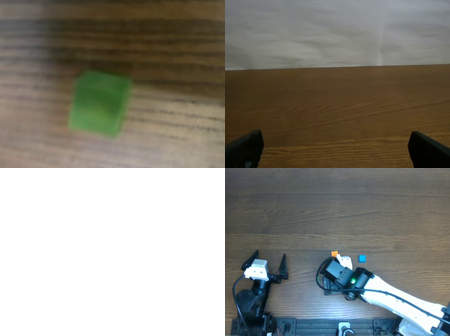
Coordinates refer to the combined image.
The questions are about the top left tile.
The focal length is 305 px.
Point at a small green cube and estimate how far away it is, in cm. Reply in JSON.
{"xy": [100, 103], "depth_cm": 15.0}
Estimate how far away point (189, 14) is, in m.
0.155
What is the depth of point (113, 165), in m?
0.190
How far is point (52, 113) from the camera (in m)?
0.187
